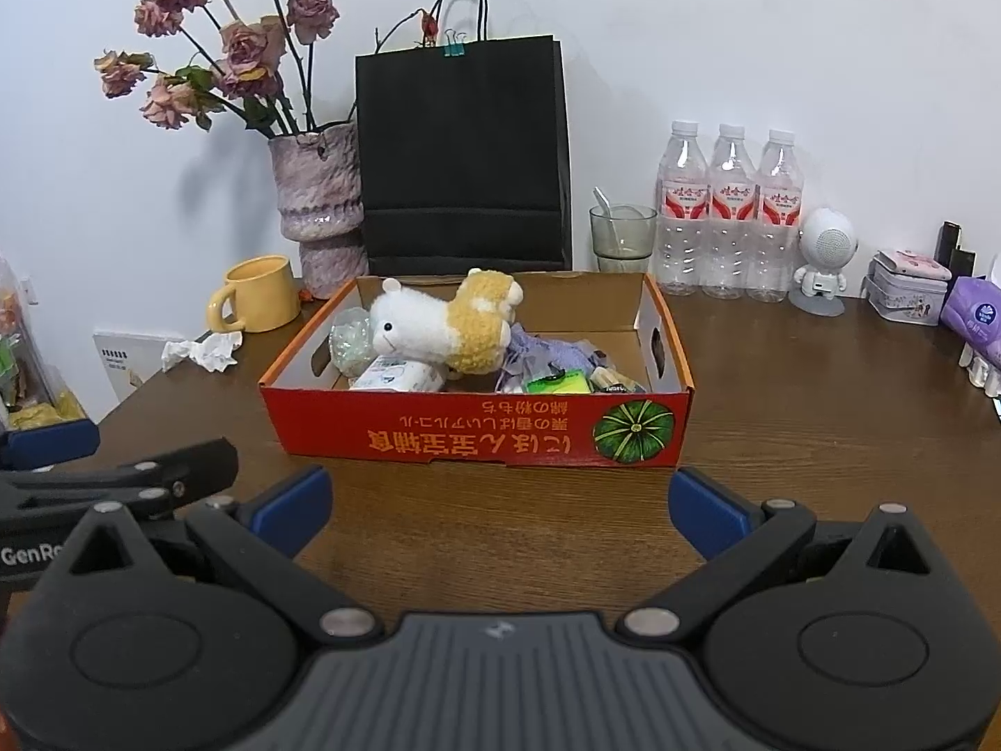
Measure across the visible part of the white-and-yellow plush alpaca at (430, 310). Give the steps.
Actual size: about 11.8 cm
Edges: (375, 298), (510, 329)
Size in pixels = sqrt((510 - 375)^2 + (329 - 298)^2) = 139 px
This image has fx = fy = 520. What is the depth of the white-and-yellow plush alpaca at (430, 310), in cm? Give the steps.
Depth = focal length * actual size / size in pixels = 520 * 11.8 / 139 = 44.1 cm
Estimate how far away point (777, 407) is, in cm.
42.8
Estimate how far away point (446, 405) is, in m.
0.36
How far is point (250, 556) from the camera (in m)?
0.07
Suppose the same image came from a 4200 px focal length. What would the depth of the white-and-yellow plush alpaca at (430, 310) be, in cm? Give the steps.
Depth = focal length * actual size / size in pixels = 4200 * 11.8 / 139 = 356.5 cm
